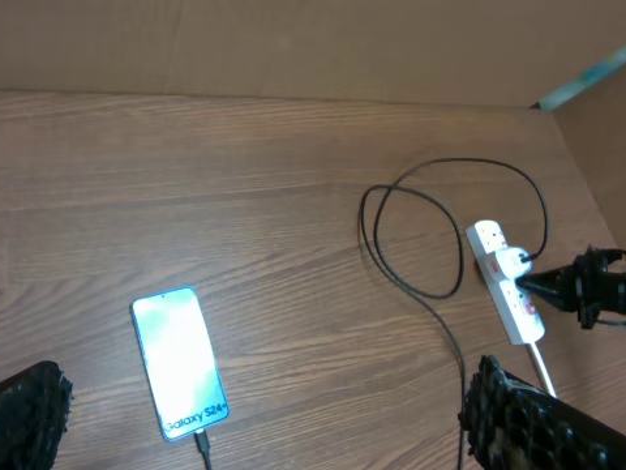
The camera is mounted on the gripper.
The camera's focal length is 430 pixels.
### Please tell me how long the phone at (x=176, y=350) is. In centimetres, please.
Looks like 15.5 cm.

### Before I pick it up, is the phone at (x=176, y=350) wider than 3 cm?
Yes.

